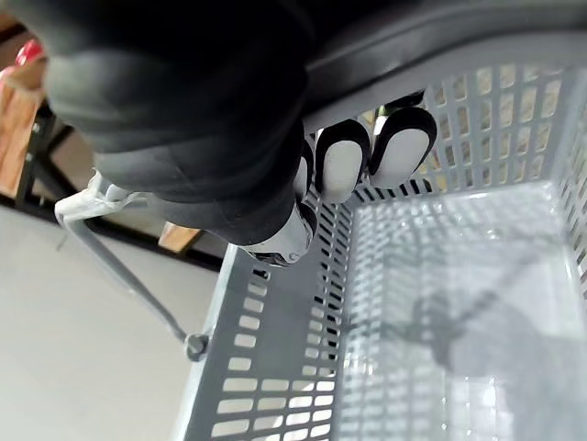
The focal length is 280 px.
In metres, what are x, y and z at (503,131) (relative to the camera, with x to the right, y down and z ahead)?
(0.182, -0.082, 0.230)

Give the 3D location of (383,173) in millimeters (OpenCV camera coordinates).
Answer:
(38, -22, 108)

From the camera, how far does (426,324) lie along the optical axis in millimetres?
282

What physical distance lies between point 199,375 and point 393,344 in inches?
8.17

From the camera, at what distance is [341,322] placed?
0.317m

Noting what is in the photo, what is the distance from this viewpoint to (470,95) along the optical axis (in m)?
0.210

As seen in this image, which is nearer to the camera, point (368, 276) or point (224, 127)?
point (224, 127)

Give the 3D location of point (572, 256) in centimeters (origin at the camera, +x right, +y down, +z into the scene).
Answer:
(25.1, 2.3, 23.8)

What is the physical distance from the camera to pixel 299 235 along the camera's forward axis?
0.101m

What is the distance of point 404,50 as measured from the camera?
0.056m

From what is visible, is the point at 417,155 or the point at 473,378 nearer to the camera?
the point at 417,155

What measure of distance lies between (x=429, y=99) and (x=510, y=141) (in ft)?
0.299

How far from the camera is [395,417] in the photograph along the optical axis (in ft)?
0.854

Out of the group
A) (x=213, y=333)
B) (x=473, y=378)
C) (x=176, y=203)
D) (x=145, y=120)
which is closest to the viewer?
(x=145, y=120)

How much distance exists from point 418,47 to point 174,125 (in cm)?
4.9

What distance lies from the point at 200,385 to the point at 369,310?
0.681ft

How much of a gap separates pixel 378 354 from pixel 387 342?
0.016 metres

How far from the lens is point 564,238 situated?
0.247m

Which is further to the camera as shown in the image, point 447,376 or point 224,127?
point 447,376

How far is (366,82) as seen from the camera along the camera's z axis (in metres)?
0.063

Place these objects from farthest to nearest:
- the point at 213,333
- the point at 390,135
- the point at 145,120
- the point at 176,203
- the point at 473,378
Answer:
the point at 473,378, the point at 213,333, the point at 390,135, the point at 176,203, the point at 145,120

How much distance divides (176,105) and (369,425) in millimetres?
319

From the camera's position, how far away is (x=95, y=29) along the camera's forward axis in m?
0.038
